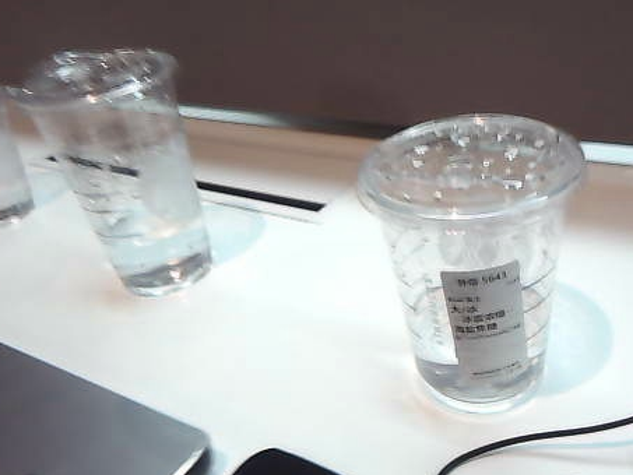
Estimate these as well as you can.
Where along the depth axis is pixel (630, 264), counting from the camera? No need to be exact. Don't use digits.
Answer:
thirty-eight centimetres
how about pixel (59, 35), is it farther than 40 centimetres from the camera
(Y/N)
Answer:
Y
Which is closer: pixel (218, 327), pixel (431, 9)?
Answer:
pixel (218, 327)
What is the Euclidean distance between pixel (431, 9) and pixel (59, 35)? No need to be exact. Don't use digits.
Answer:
fifty-two centimetres
